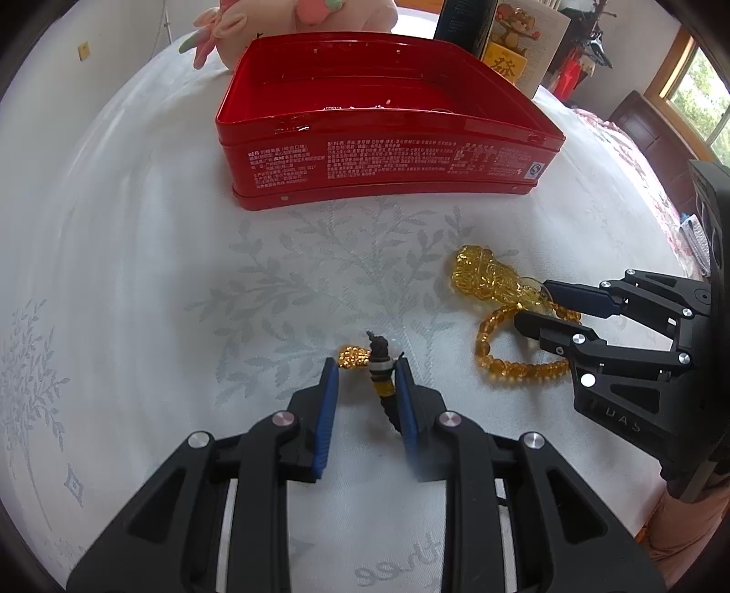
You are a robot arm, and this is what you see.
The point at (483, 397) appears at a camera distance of 13.5 centimeters.
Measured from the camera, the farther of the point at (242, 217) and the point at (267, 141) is the point at (242, 217).
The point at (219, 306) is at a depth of 14.0 centimeters.
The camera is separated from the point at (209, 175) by 17.9 centimeters.
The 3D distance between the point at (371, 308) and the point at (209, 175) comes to 16.4 centimeters.
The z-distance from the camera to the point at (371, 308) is 15.0 centimeters.
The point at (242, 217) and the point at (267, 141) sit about 5.9 centimeters from each other.
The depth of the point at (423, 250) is 16.9 centimeters.
